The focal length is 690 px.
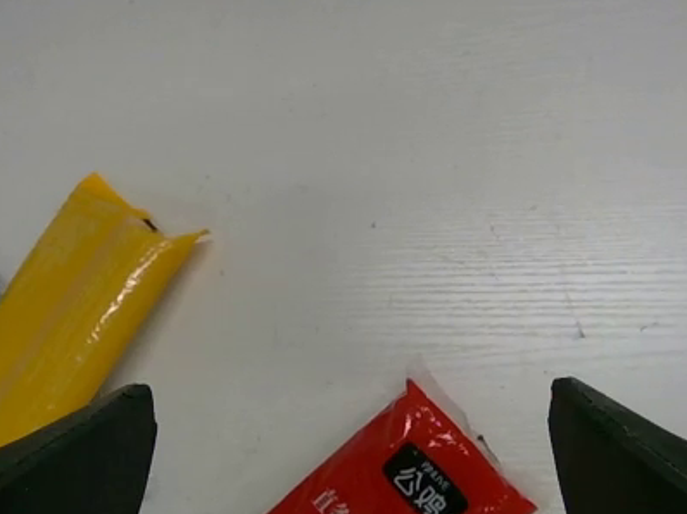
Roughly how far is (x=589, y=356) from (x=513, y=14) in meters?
0.205

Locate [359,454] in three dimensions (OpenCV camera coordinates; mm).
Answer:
(8, 91, 309)

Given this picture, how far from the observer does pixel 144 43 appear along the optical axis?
1.453 feet

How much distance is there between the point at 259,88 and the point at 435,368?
198 mm

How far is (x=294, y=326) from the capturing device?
0.365 m

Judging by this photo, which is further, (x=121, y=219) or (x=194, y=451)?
(x=121, y=219)

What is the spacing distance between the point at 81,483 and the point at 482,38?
0.355 meters

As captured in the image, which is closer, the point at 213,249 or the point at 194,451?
the point at 194,451

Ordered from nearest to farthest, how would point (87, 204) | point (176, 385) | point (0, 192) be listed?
point (176, 385) → point (87, 204) → point (0, 192)

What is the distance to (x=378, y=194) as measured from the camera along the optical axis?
1.254ft

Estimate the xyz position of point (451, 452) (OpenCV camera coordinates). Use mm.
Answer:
(49, 88, 301)

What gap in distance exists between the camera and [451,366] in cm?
34.4

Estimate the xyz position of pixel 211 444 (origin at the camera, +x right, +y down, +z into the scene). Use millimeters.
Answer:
(-68, 97, 351)

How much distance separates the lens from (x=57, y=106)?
1.437 feet

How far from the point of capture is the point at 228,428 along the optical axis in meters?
0.352

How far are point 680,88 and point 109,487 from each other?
363 mm

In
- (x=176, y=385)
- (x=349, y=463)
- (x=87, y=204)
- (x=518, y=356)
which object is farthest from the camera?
(x=87, y=204)

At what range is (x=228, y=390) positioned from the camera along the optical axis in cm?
35.9

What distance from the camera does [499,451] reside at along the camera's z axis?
0.326 metres

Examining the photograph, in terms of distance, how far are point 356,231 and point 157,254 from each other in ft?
0.348

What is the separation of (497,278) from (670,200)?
100 mm

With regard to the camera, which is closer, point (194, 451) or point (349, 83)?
point (194, 451)

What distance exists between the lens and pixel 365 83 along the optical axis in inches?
16.01
